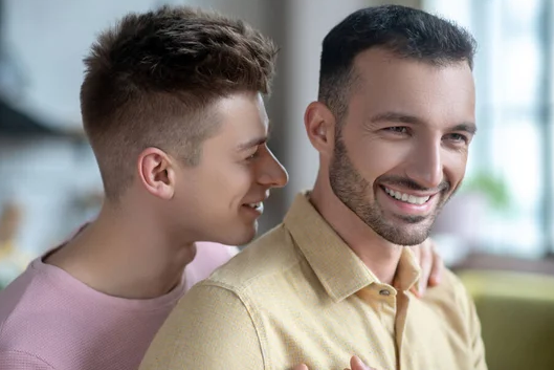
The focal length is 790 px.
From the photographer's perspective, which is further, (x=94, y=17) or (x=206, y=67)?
(x=94, y=17)

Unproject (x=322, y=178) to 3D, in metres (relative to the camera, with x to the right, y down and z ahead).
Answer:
(0.07, -0.01, 1.28)

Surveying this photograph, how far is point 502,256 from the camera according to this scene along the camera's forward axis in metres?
4.53

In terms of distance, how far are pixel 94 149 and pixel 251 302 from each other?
0.58 m

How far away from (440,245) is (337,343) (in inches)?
129

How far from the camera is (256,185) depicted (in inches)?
56.5

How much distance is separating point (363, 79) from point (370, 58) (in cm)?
3

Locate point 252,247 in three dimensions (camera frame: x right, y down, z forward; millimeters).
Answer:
(-38, 99, 1246)

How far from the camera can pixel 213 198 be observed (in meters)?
1.39

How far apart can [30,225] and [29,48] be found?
142 cm

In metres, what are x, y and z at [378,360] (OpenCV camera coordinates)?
(0.16, 0.27, 1.20)

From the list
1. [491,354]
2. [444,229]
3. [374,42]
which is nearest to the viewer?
[374,42]

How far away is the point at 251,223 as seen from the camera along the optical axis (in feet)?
4.77

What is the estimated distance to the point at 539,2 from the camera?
14.7 ft

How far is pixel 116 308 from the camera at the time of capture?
54.6 inches

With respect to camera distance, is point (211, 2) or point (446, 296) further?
point (211, 2)

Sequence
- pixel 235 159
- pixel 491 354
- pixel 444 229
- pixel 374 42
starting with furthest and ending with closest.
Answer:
pixel 444 229
pixel 491 354
pixel 235 159
pixel 374 42

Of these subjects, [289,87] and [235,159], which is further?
[289,87]

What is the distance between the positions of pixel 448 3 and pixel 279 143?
1.78 m

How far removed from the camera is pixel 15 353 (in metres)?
1.23

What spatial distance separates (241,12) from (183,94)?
17.8 feet

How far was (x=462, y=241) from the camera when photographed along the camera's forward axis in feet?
14.7

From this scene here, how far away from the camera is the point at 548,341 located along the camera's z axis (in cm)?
249
